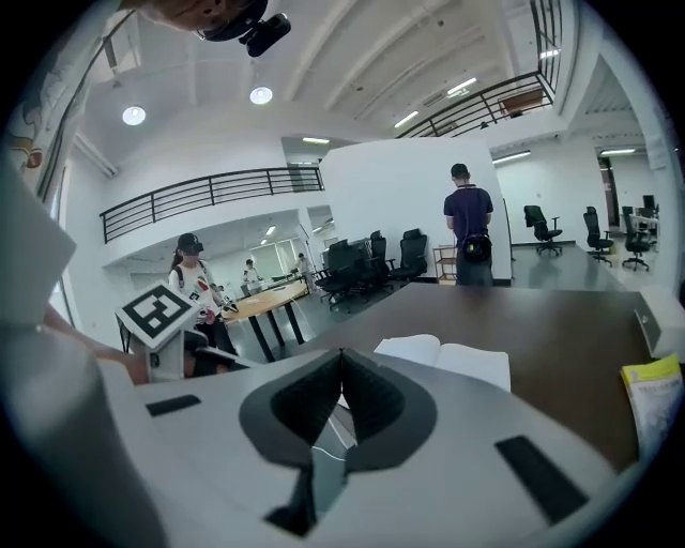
From where this photo was taken, how far away is the spot at pixel (329,174) (meters)? Tell me briefly.
Maybe 4.23m.

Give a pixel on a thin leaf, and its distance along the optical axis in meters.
I can't find the thin leaf in this picture.

Locate a book and estimate the distance from the camera (meters).
(456,362), 0.32m

